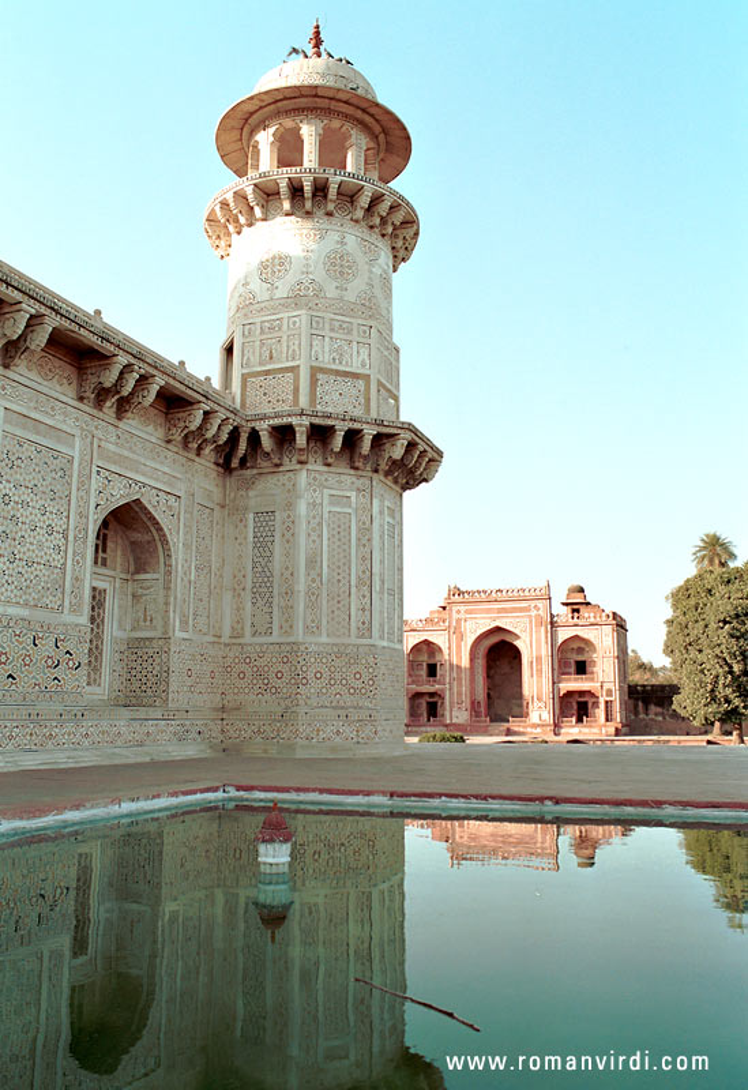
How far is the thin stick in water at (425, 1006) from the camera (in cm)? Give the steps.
Endpoints: (355, 977), (480, 1029)
Physical size ≈ 39.5 cm
Apparent size = sqrt((480 - 355)^2 + (1029 - 977)^2) = 135 px
Focal length ≈ 840 px
Distance = focal length * physical size / apparent size = 840 * 39.5 / 135 = 245.8 cm
